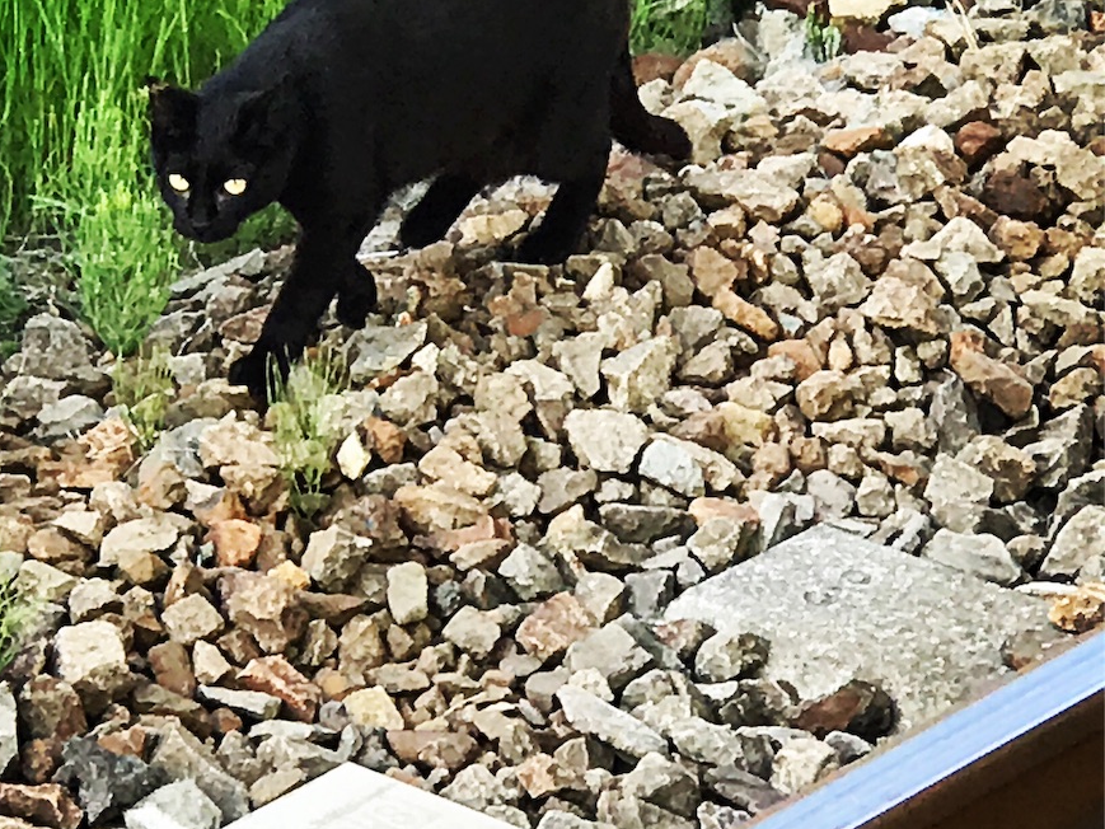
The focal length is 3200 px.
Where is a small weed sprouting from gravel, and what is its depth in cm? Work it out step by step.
Location: (115, 229)
Opposite edges: (93, 98), (132, 351)
Apparent size = √((132 − 93)² + (351 − 98)²) = 256 px
True size ≈ 21.2 cm
Depth = focal length × true size ÷ apparent size = 3200 × 21.2 ÷ 256 = 265.0 cm
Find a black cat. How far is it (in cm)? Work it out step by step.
Location: (413, 109)
Opposite edges: (176, 226), (628, 4)
Apparent size = √((628 − 176)² + (226 − 4)²) = 504 px
True size ≈ 41.7 cm
Depth = focal length × true size ÷ apparent size = 3200 × 41.7 ÷ 504 = 264.8 cm
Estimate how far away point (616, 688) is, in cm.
234.6
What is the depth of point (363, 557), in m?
2.455
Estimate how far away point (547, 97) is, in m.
2.769
